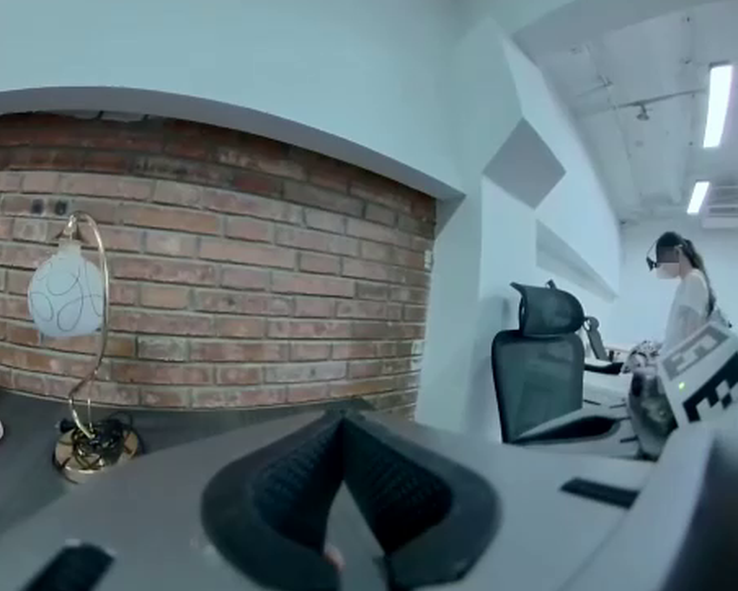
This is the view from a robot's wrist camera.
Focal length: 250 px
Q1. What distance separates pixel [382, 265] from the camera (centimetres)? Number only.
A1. 74

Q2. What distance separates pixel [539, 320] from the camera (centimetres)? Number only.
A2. 64

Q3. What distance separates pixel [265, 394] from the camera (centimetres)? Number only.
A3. 56

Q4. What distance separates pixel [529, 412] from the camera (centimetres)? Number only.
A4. 61

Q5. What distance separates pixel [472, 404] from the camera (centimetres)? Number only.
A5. 71

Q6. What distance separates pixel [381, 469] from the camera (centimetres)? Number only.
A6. 8

